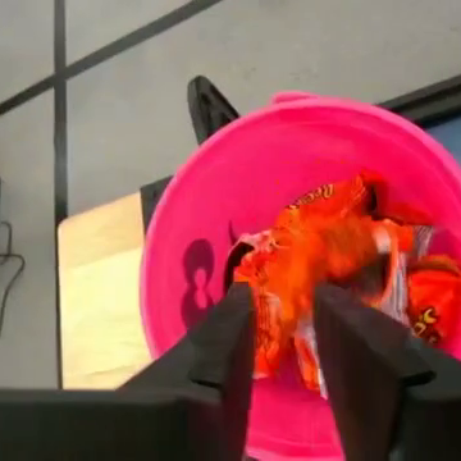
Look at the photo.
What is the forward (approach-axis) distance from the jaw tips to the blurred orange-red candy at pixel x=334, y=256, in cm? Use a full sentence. Along where the gripper points, the separation between its tips and the blurred orange-red candy at pixel x=334, y=256 is 7.4 centimetres.
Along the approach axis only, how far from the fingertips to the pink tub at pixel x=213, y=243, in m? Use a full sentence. The axial distance from the jaws to the pink tub at pixel x=213, y=243 is 0.117 metres.
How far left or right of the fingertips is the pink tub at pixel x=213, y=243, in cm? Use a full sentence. To line the gripper up with the pink tub at pixel x=213, y=243, it needs to move 2.6 centimetres to the left.
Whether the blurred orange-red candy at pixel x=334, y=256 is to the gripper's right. Yes
